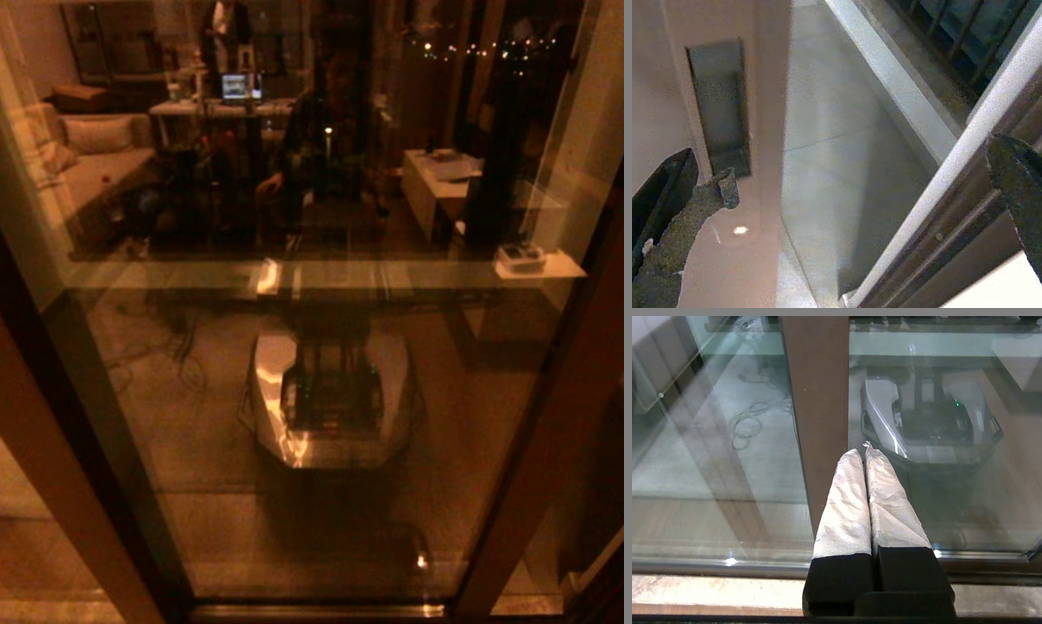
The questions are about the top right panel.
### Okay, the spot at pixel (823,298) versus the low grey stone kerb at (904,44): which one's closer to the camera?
The spot at pixel (823,298).

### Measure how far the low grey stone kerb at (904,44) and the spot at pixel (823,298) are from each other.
About 743 mm.

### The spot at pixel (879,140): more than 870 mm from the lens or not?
Yes.

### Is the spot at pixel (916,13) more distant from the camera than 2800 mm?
No.

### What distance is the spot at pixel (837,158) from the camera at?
About 1182 mm.

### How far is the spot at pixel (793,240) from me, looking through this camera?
About 1033 mm.

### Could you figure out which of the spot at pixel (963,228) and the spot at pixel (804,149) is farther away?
The spot at pixel (804,149).

